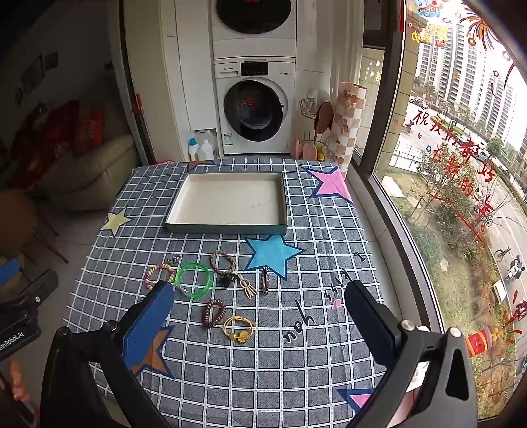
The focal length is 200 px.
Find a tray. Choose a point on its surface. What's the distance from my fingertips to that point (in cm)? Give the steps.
Where the fingertips would meet: at (259, 280), depth ≈ 12.9 cm
Tray: at (211, 202), depth ≈ 53.4 cm
Forward = object depth − fingertip depth = 53.4 − 12.9 = 40.5 cm
Right of the fingertips ≈ -12.7 cm
Down from the fingertips ≈ -9.5 cm
Straight-line distance = √(forward² + right² + down²) = √(40.5² + (-12.7)² + (-9.5)²) = 43.5 cm
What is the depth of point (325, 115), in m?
1.145
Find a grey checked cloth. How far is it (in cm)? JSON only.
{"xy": [273, 379], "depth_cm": 26.4}
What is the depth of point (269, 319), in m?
0.337
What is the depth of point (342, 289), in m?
0.367
